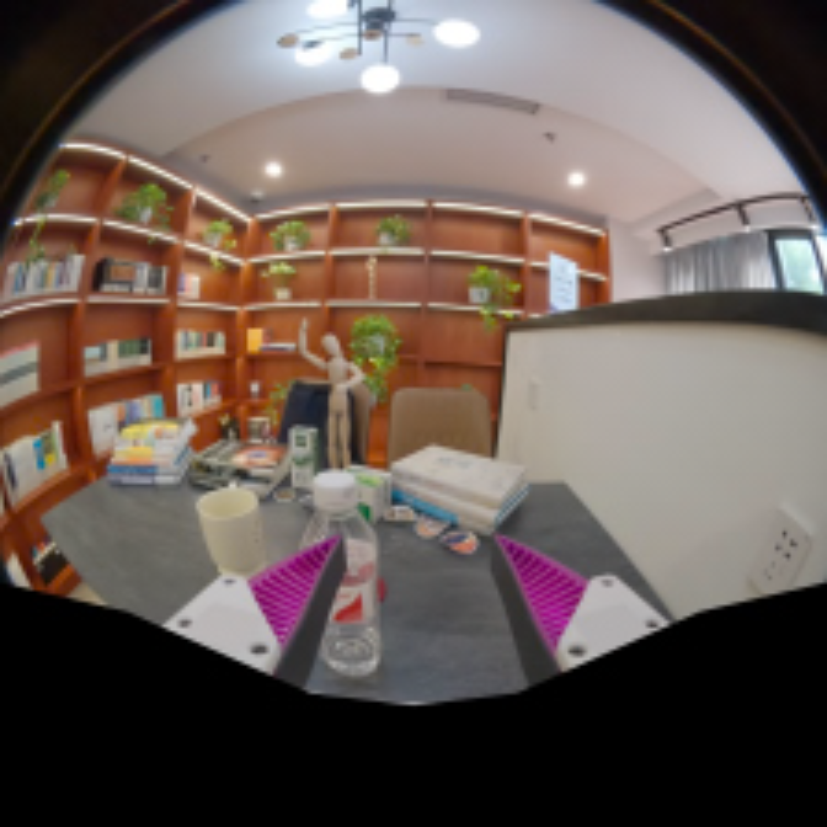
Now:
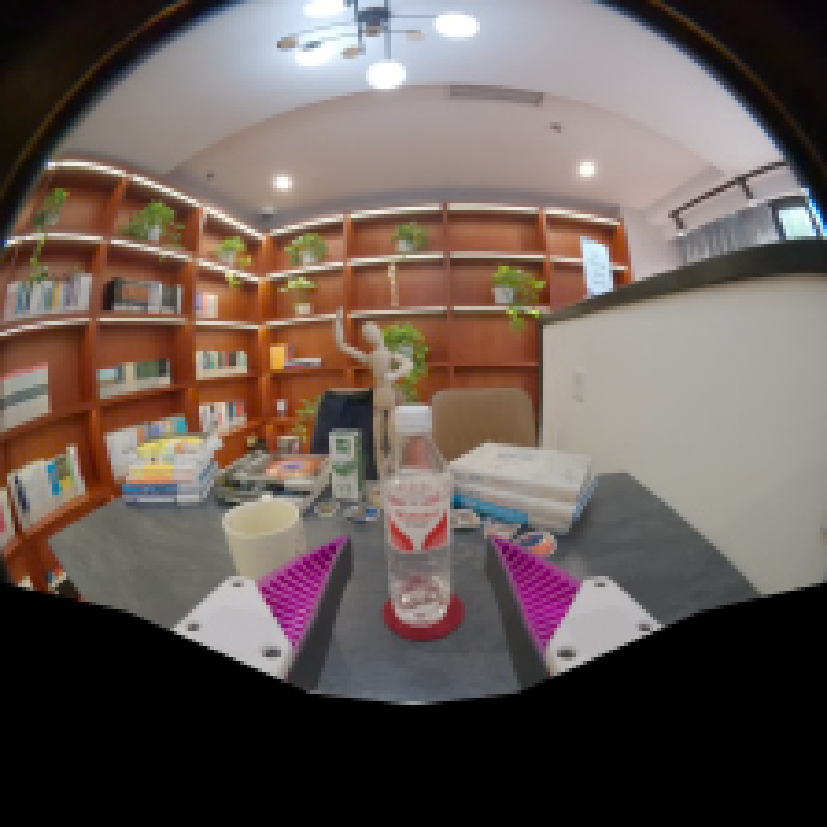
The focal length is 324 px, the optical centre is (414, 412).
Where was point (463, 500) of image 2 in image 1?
[401, 496]
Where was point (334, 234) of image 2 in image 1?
[318, 223]
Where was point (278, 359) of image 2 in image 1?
[255, 342]
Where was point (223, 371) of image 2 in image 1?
[201, 351]
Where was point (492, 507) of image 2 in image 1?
[427, 506]
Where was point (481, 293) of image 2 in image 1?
[458, 291]
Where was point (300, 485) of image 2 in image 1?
[263, 474]
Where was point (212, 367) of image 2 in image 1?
[191, 347]
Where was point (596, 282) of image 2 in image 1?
[559, 298]
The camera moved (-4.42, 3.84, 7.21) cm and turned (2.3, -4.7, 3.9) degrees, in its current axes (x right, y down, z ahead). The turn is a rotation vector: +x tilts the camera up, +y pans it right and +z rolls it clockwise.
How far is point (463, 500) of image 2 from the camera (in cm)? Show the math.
Same point in image 1: (401, 496)
Lens distortion: small
Corrected for the turn = (401, 496) rotated by (-2.3, 4.7, -3.9) degrees = (434, 510)
Shift in x = 434 - 463 = -29 px
Pixels from centre = 434 - 414 = 20 px
Depth = (focal length · move right - pixels from centre · move ahead) / shift = (324 · (-4.42) - 20 · 7.21) / (-29) = (-1432.08 - 144.2) / (-29) = -1576.28 / (-29) = 54.4 cm
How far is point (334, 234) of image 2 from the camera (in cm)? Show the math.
Same point in image 1: (318, 223)
Lens distortion: too large to triangulate
Depth by eye ≈ 243.3 cm
